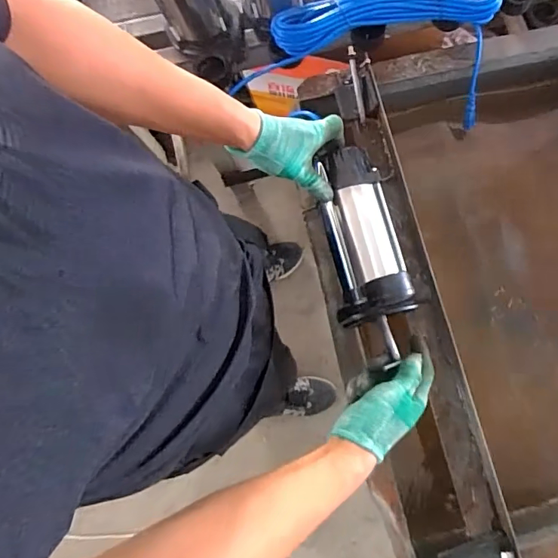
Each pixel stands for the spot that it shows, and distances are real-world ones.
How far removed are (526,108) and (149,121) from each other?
2.322 ft

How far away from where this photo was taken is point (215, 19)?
0.668 metres

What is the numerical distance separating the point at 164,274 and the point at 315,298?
107.3cm

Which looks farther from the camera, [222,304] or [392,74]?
[392,74]

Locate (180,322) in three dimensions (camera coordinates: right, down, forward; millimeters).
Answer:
(-70, 31, 370)

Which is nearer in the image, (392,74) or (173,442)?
(173,442)

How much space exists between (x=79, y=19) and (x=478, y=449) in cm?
64.8

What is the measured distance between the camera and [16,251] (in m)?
0.249

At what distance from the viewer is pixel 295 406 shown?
129.6 centimetres

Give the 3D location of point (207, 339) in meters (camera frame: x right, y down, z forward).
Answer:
(-0.056, 0.050, 0.422)

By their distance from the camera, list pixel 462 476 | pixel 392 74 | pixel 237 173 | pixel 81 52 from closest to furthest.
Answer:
pixel 81 52 < pixel 462 476 < pixel 392 74 < pixel 237 173

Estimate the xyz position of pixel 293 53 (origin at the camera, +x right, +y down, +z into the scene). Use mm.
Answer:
(27, -348, 669)

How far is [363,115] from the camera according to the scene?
0.664 metres

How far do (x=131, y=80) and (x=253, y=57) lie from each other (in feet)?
1.166

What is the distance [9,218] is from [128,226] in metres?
0.087

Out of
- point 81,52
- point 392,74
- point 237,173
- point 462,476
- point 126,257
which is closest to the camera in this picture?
point 126,257

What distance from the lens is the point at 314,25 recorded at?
0.632 m

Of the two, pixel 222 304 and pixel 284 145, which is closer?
pixel 222 304

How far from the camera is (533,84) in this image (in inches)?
28.66

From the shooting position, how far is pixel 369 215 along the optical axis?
57.9 centimetres

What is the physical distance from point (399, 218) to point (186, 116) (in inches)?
12.61

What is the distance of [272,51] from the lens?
72.2 cm

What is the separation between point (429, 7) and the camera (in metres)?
0.620
